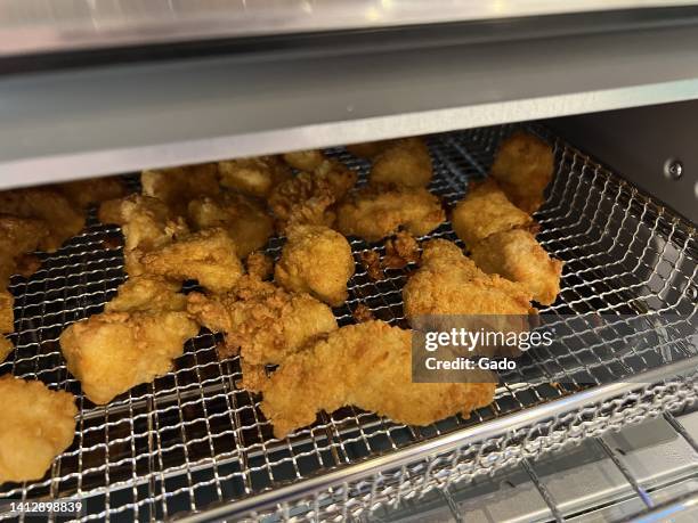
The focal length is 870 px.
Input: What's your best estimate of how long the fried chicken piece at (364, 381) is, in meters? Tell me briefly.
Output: The longest visible dimension of the fried chicken piece at (364, 381) is 0.090 m.
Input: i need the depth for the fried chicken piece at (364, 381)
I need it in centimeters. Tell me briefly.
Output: The camera sees the fried chicken piece at (364, 381) at a depth of 34.2 cm.
